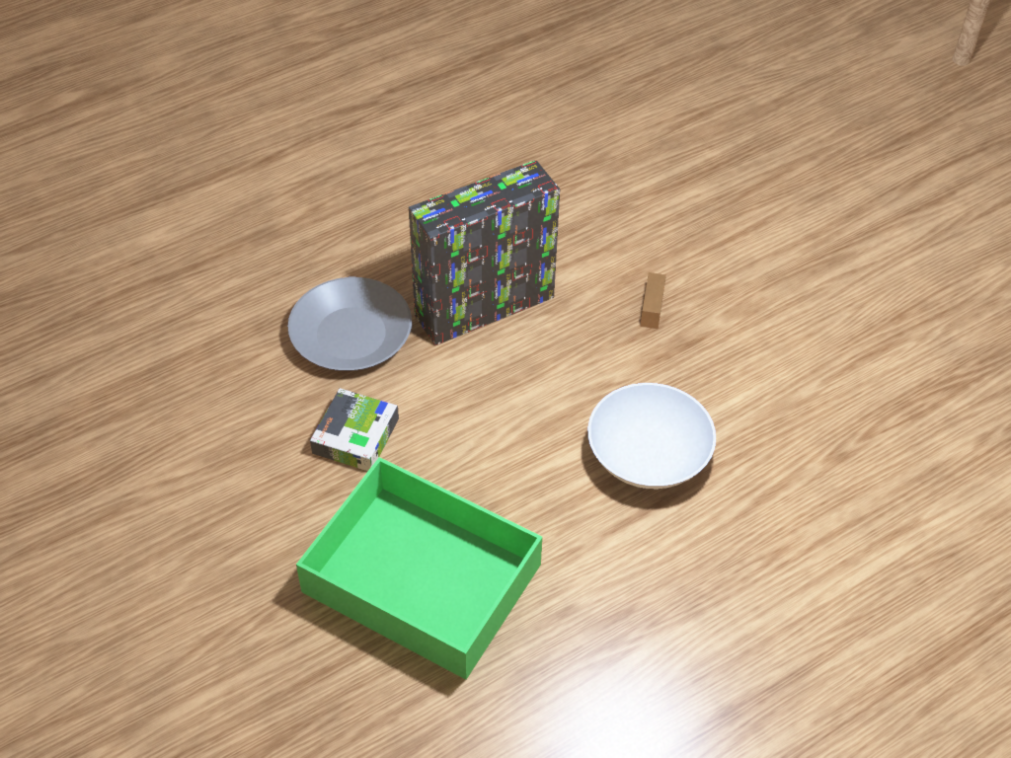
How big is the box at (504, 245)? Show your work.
Physical span ≈ 19.1 cm
Edge pixels: (413, 279), (557, 226)
Span in pixels = √((557 − 413)² + (279 − 226)²) = 153 px
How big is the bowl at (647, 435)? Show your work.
Physical span ≈ 15.0 cm
Edge pixels: (588, 435), (715, 435)
Span in pixels = 715 − 588 = 127 px
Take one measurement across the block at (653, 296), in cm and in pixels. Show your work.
Physical span ≈ 7.5 cm
Edge pixels: (649, 327), (657, 273)
Span in pixels = √((657 − 649)² + (327 − 273)²) = 55 px
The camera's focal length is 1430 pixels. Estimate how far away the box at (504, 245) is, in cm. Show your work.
Depth = focal length × physical span / span in pixels = 1430 × 19.1 / 153 = 178.5 cm
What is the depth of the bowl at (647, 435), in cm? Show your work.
Depth = focal length × physical span / span in pixels = 1430 × 15.0 / 127 = 168.9 cm
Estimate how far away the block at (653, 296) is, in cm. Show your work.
Depth = focal length × physical span / span in pixels = 1430 × 7.5 / 55 = 195.0 cm
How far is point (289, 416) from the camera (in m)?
1.748
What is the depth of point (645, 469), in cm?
170.1
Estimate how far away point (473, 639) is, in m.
1.495
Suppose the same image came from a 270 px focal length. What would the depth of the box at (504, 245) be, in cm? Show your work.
Depth = focal length × physical span / span in pixels = 270 × 19.1 / 153 = 33.7 cm
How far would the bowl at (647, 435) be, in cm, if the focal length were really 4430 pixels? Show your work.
Depth = focal length × physical span / span in pixels = 4430 × 15.0 / 127 = 523.2 cm
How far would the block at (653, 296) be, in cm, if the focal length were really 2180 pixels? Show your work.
Depth = focal length × physical span / span in pixels = 2180 × 7.5 / 55 = 297.3 cm
